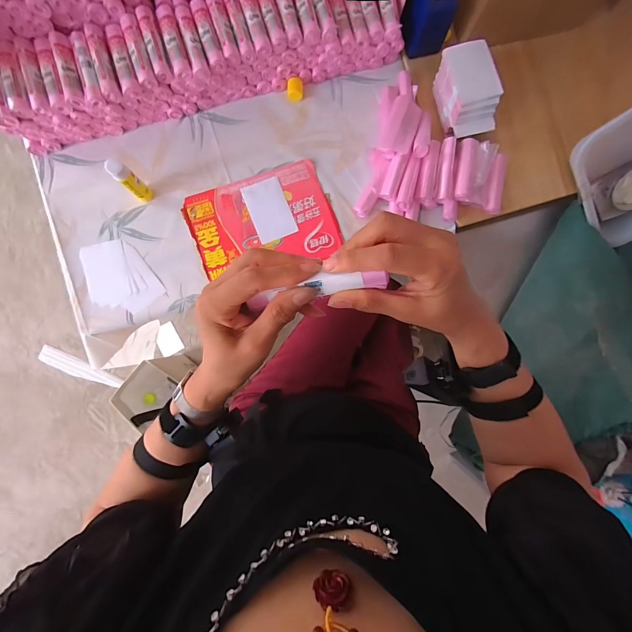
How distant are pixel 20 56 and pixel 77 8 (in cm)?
12.5

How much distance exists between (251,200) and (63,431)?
44.06 inches

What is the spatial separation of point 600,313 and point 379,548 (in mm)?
632

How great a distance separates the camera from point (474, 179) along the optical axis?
601mm

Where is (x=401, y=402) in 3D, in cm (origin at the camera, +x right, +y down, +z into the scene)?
(16.5, 16.6, 58.9)

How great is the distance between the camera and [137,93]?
535mm

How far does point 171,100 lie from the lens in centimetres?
58.0

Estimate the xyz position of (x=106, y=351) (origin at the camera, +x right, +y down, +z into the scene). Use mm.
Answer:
(-437, 75, 636)

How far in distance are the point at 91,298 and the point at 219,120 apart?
44.1cm

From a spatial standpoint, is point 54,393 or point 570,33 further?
point 54,393

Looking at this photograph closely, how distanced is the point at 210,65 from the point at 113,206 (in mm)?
318

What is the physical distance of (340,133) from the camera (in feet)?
2.13

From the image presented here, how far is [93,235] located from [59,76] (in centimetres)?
26.1

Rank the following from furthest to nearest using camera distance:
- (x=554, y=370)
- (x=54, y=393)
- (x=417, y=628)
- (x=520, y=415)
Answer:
(x=54, y=393)
(x=554, y=370)
(x=520, y=415)
(x=417, y=628)

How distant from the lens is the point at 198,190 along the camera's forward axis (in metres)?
0.61

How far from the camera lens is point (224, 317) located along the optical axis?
0.768 ft

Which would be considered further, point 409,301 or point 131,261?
point 131,261

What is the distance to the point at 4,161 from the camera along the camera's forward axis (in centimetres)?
112.4

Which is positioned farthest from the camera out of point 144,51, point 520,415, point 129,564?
point 144,51

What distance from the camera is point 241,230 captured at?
61.4 cm

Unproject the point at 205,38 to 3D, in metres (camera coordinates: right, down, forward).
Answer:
(-0.194, -0.488, 0.535)

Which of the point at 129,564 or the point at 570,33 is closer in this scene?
the point at 129,564

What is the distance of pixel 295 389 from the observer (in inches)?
21.71
